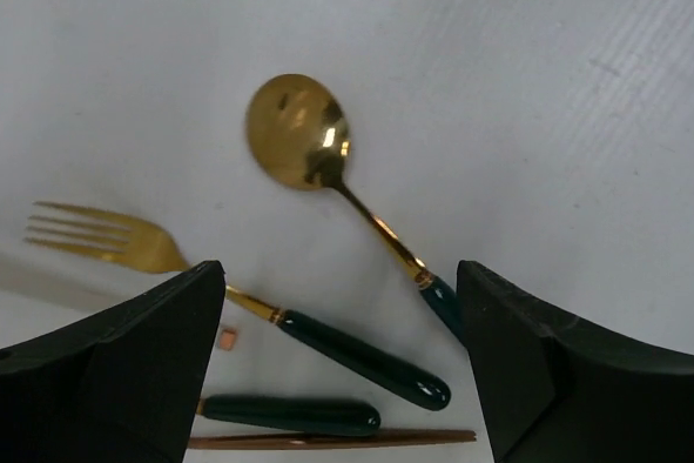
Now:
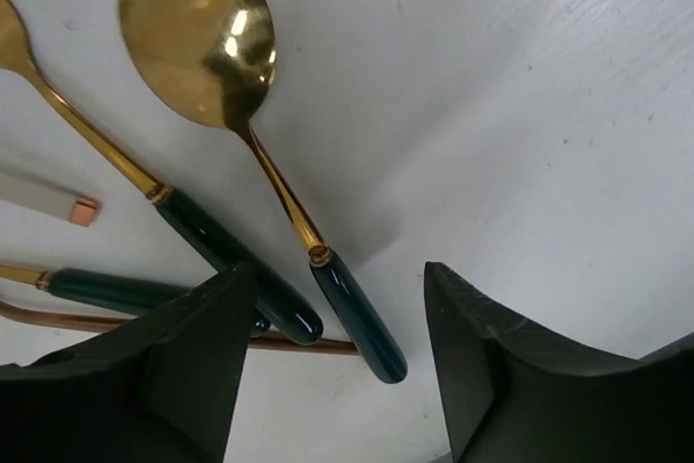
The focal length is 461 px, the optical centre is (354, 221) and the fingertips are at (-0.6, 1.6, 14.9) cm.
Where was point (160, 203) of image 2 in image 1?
[281, 323]
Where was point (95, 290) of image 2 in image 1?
[238, 409]
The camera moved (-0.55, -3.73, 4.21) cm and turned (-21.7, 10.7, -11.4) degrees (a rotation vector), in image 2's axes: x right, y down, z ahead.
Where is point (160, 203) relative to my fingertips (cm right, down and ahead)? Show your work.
In image 1: (281, 323)
Lens distortion: small
With the camera's turn undone = (281, 323) rotated by (21.7, -10.7, 11.4) degrees = (187, 121)
Parallax in y = 121 - 203 = -82 px
Pixels from centre = 121 - 221 = -100 px
Depth = (focal length * move down - pixels from centre * move ahead) / parallax = (461 * (-3.73) - (-100) * 4.21) / (-82) = (-1719.53 - (-421)) / (-82) = -1298.53 / (-82) = 15.8 cm
Right of the camera = (x - centre x) * depth / focal length = (160 - 354) * 15.8 / 461 = -6.6 cm
Down from the camera = (y - centre y) * depth / focal length = (203 - 221) * 15.8 / 461 = -0.6 cm
Offset = (right, down, depth) - fingertips = (-6.6, -0.6, 15.8) - (-0.6, 1.6, 14.9) = (-6.0, -2.2, 0.9) cm
Between the fingers? no
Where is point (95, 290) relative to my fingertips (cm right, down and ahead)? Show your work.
In image 1: (238, 409)
Lens distortion: small
With the camera's turn undone = (238, 409) rotated by (21.7, -10.7, 11.4) degrees = (134, 197)
Parallax in y = 197 - 290 = -93 px
Pixels from centre = 197 - 221 = -24 px
Depth = (focal length * move down - pixels from centre * move ahead) / parallax = (461 * (-3.73) - (-24) * 4.21) / (-93) = (-1719.53 - (-101.04)) / (-93) = -1618.49 / (-93) = 17.4 cm
Right of the camera = (x - centre x) * depth / focal length = (95 - 354) * 17.4 / 461 = -9.8 cm
Down from the camera = (y - centre y) * depth / focal length = (290 - 221) * 17.4 / 461 = 2.6 cm
Offset = (right, down, depth) - fingertips = (-9.8, 2.6, 17.4) - (-0.6, 1.6, 14.9) = (-9.2, 1.0, 2.5) cm
Between the fingers? no
